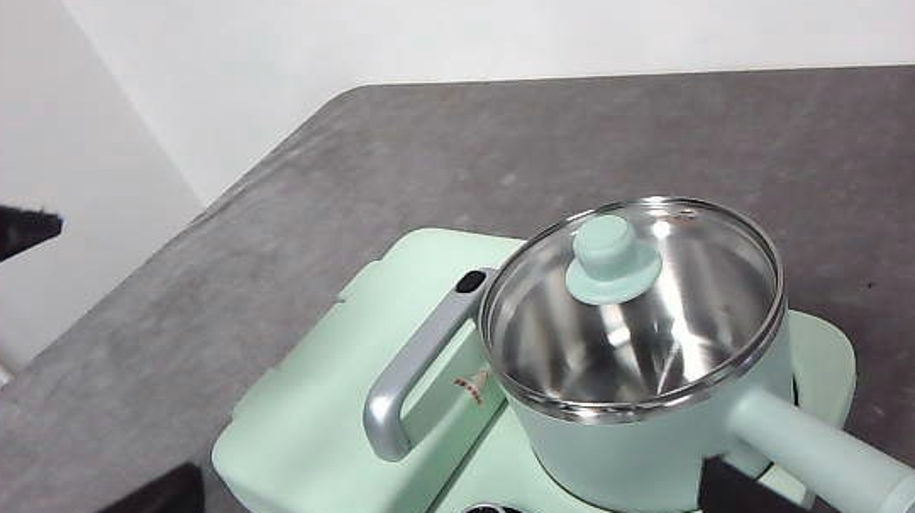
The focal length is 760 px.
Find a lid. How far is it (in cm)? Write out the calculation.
Position in the image: (646, 300)
Endpoints: (490, 356), (777, 260)
Apparent size = √((777 - 490)² + (356 - 260)²) = 303 px
Actual size ≈ 15.2 cm
Depth = focal length × actual size / apparent size = 760 × 15.2 / 303 = 38.1 cm
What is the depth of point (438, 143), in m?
0.91
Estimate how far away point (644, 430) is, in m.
0.35
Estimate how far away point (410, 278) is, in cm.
57.4
